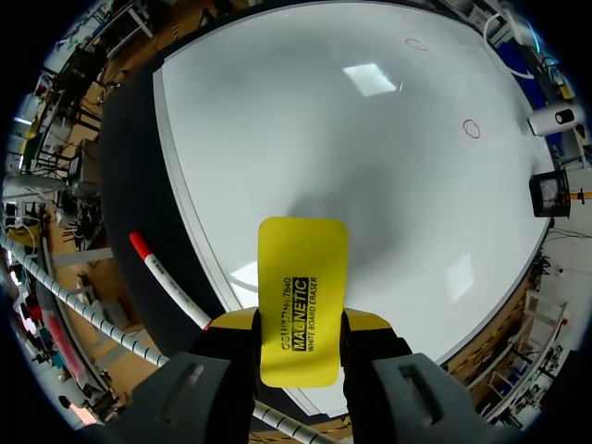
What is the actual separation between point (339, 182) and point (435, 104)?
17.1 cm

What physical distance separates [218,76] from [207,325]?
276 mm

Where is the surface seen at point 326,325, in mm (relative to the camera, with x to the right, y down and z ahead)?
(13, 50, 90)

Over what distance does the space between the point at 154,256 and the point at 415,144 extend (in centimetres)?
30.3

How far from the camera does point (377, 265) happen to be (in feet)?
0.537

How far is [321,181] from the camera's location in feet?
0.536

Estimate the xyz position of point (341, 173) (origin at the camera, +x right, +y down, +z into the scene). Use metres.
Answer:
(0.036, -0.046, 0.163)

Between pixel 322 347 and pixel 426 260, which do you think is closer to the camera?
pixel 322 347

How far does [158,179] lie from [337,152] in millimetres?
189

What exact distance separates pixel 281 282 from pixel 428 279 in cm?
15.9

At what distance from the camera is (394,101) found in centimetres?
16.1

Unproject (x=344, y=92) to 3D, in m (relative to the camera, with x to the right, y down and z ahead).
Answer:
(0.045, -0.137, 0.161)

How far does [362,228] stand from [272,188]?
85 mm

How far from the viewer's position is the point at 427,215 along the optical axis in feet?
0.532

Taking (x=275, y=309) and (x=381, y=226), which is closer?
(x=275, y=309)

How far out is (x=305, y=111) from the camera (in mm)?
163

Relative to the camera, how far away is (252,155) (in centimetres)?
16.4

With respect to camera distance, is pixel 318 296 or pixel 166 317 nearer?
pixel 318 296

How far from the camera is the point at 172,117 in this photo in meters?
0.164

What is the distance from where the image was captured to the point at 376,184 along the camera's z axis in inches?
6.40

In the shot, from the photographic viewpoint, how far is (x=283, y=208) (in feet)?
0.539
